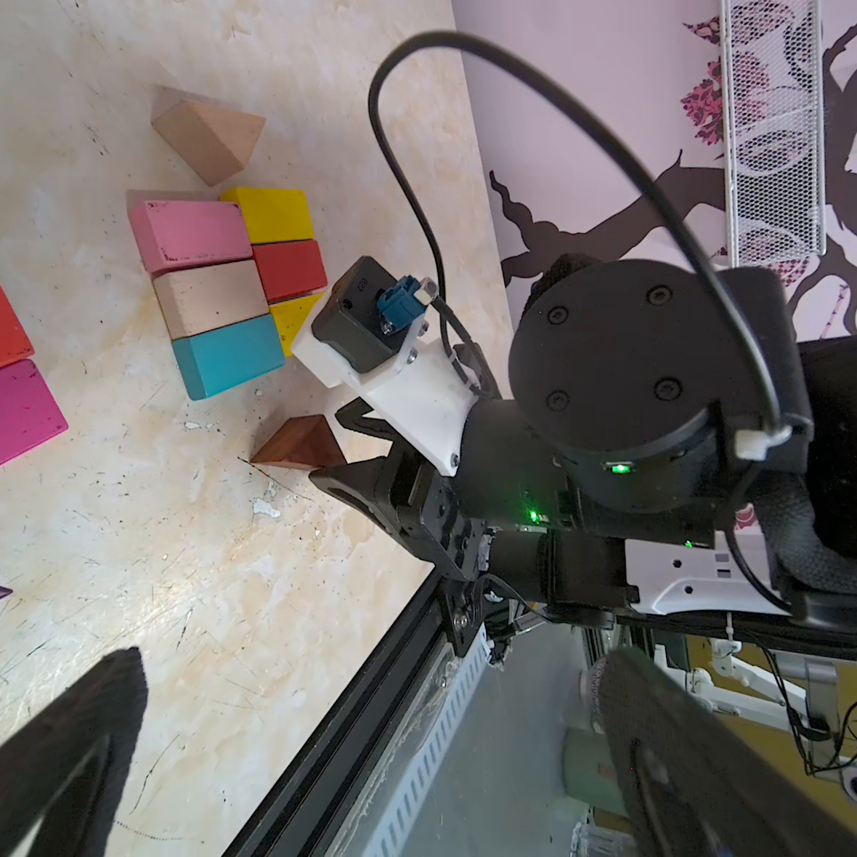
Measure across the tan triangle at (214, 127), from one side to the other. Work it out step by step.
Physical size: about 3.5 cm
Opposite edges: (183, 158), (233, 110)
Apparent size = sqrt((233 - 183)^2 + (158 - 110)^2) = 69 px
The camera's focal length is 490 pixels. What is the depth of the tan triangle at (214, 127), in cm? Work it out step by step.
Depth = focal length * physical size / apparent size = 490 * 3.5 / 69 = 24.9 cm
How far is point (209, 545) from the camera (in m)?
0.253
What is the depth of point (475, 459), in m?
0.226
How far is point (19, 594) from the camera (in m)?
0.184
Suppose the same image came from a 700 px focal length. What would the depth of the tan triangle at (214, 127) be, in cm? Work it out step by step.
Depth = focal length * physical size / apparent size = 700 * 3.5 / 69 = 35.5 cm
